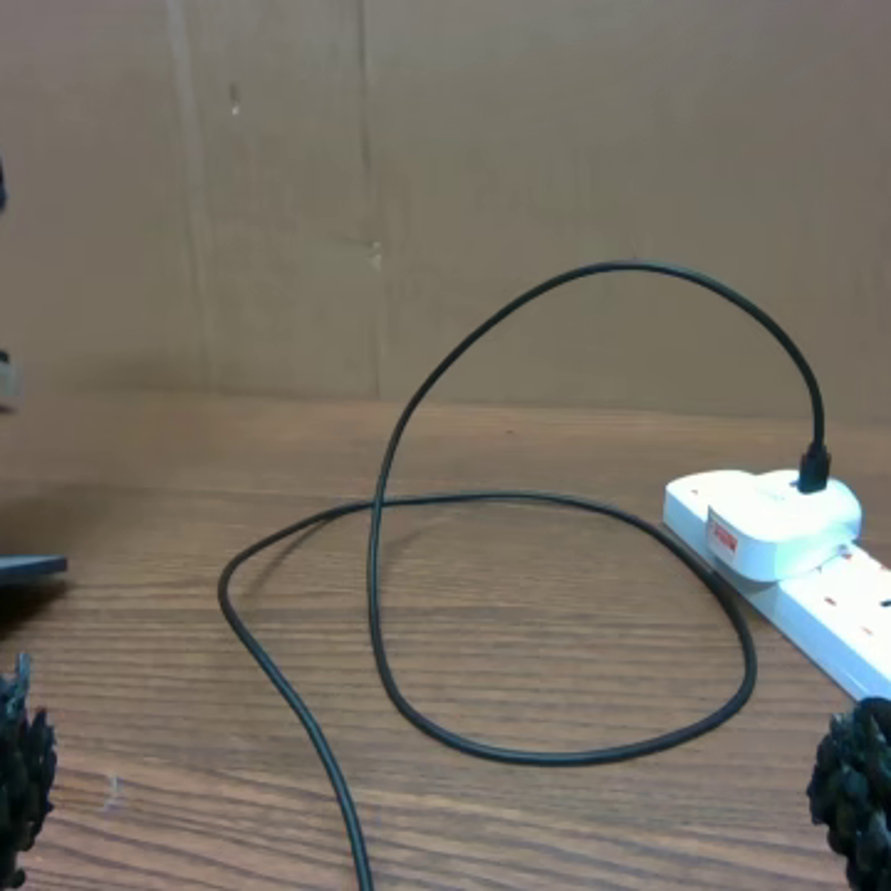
> Sideways adjustment for the white power strip at (887, 642) (cm)? Roughly is fine. Tell me briefly.
18 centimeters to the right, roughly.
> Report the distance the white power strip at (887, 642) lies ahead of the fingertips along the gripper's heading. I need it in cm. Roughly is fine. Tell me briefly.
20 centimeters more.
